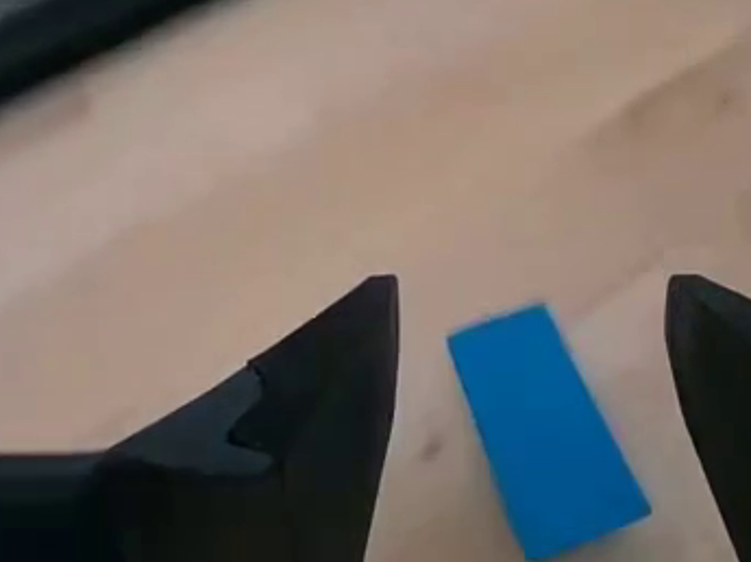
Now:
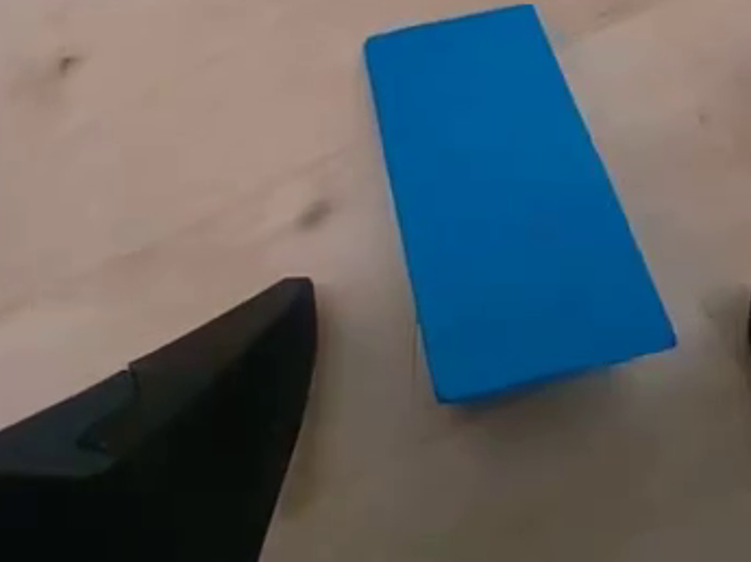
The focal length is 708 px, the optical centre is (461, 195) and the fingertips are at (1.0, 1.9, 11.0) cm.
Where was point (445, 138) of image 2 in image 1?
[506, 401]
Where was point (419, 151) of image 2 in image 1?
[493, 411]
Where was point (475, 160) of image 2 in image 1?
[526, 414]
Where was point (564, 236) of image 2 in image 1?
[580, 454]
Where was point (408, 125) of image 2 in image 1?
[483, 394]
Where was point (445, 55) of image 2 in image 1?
[497, 344]
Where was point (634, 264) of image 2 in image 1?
[620, 464]
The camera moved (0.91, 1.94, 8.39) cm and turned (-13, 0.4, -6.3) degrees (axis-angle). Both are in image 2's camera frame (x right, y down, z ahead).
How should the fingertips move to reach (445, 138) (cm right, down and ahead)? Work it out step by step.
Match in image 1: (506, 401)
Lens distortion: small
Corrected for the turn = (506, 401) rotated by (13, -0.4, 6.3) degrees = (486, 238)
Shift in y = 238 − 138 = 100 px
Pixels from centre = 238 − 195 = 43 px
Depth = (focal length × move down − pixels from centre × move ahead) / shift = (708 × 1.94 − 43 × 8.39) / 100 = (1373.52 − 360.77) / 100 = 1012.75 / 100 = 10.1 cm
Right of the camera = (x − centre x) × depth / focal length = (445 − 461) × 10.1 / 708 = -0.2 cm
Down from the camera = (y − centre y) × depth / focal length = (138 − 195) × 10.1 / 708 = -0.8 cm
From the fingertips = (right, down, depth) − fingertips = (-0.2, -0.8, 10.1) − (1.0, 1.9, 11.0) = (-1.2, -2.7, -0.9) cm
Would the fingertips close on that exact spot? no
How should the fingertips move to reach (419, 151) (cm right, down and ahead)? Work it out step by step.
Match in image 1: (493, 411)
Lens distortion: small
Corrected for the turn = (493, 411) rotated by (13, -0.4, 6.3) degrees = (473, 246)
Shift in y = 246 − 151 = 95 px
Pixels from centre = 246 − 195 = 51 px
Depth = (focal length × move down − pixels from centre × move ahead) / shift = (708 × 1.94 − 51 × 8.39) / 95 = (1373.52 − 427.89) / 95 = 945.63 / 95 = 10.0 cm
Right of the camera = (x − centre x) × depth / focal length = (419 − 461) × 10.0 / 708 = -0.6 cm
Down from the camera = (y − centre y) × depth / focal length = (151 − 195) × 10.0 / 708 = -0.6 cm
From the fingertips = (right, down, depth) − fingertips = (-0.6, -0.6, 10.0) − (1.0, 1.9, 11.0) = (-1.6, -2.5, -1.0) cm
Would the fingertips close on that exact spot? no
